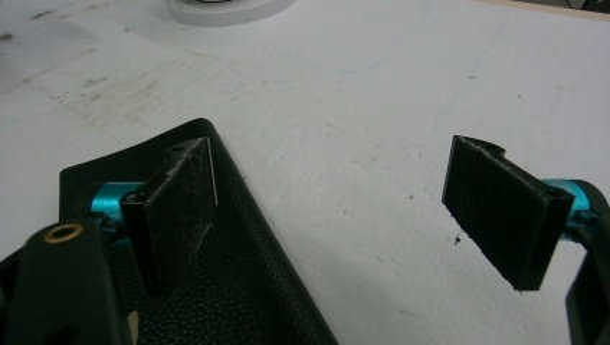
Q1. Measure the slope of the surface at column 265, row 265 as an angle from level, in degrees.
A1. 2°

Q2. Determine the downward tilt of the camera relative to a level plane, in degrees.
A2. 47°

